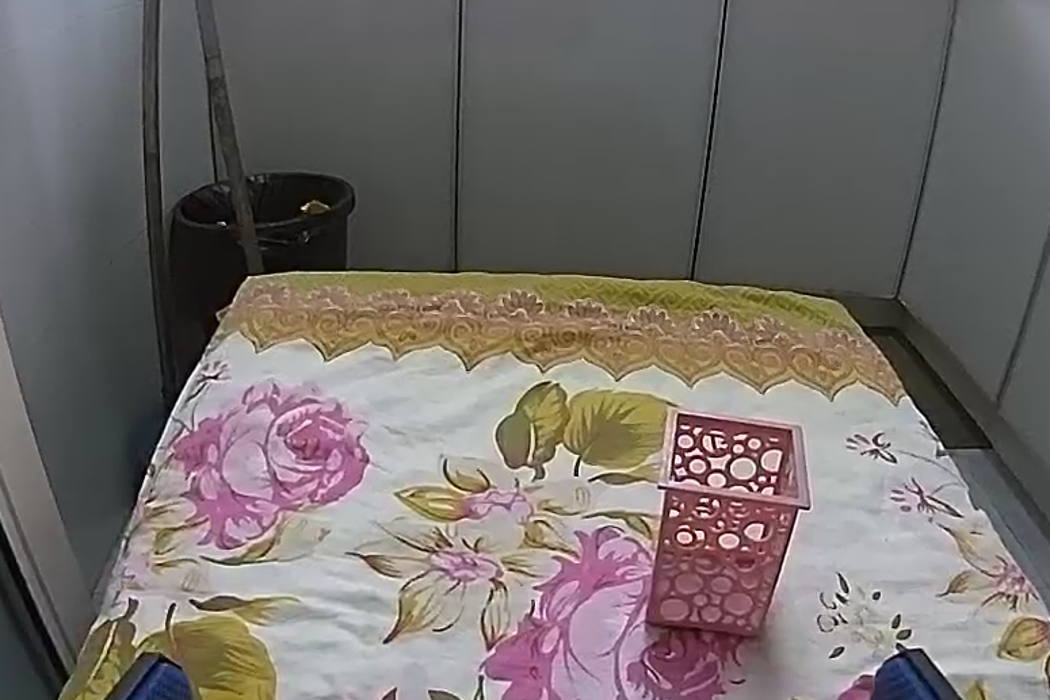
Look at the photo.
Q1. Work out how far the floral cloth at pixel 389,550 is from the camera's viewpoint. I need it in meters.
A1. approximately 0.503 meters

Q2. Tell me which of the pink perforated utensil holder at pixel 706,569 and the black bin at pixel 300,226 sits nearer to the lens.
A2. the pink perforated utensil holder

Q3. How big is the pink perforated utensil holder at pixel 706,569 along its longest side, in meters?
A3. approximately 0.120 meters

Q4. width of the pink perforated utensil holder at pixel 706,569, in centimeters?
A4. approximately 6.9 centimeters

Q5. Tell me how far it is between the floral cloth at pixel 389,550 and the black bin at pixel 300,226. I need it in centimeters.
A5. approximately 65.0 centimeters

